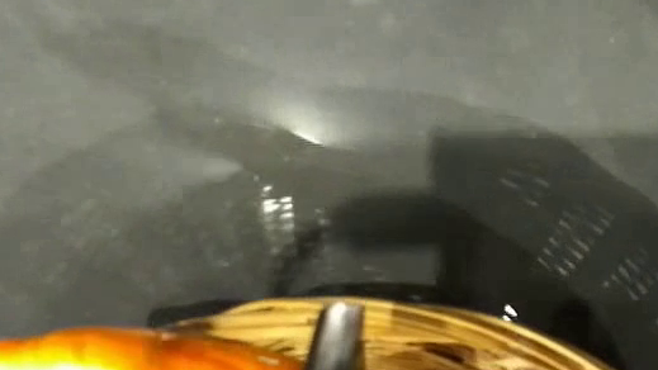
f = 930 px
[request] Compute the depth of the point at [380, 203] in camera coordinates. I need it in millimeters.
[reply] Approximately 277 millimeters.
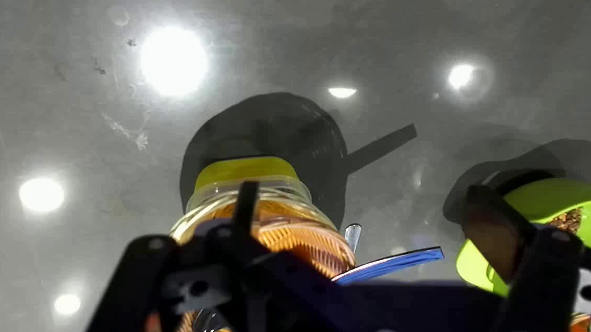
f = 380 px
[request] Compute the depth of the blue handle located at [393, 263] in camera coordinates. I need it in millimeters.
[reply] Approximately 300 millimeters.
